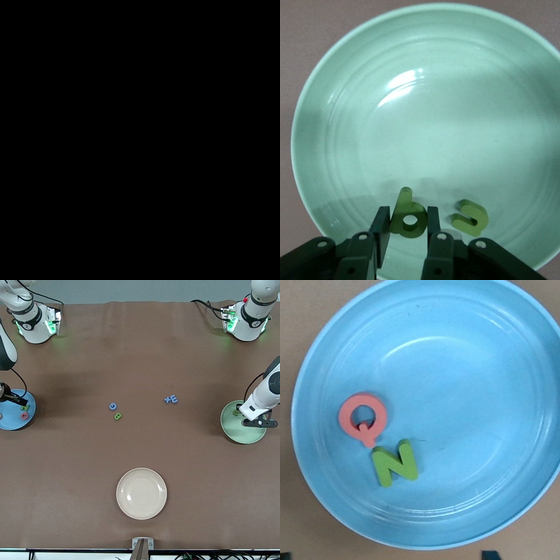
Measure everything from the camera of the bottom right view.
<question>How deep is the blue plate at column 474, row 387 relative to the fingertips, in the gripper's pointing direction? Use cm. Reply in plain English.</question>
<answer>In the pointing direction, the distance still to close between the jaws and the blue plate at column 474, row 387 is 7.9 cm.</answer>
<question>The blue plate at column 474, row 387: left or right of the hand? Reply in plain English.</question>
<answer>The side of the gripper that the blue plate at column 474, row 387 is on is the right.</answer>
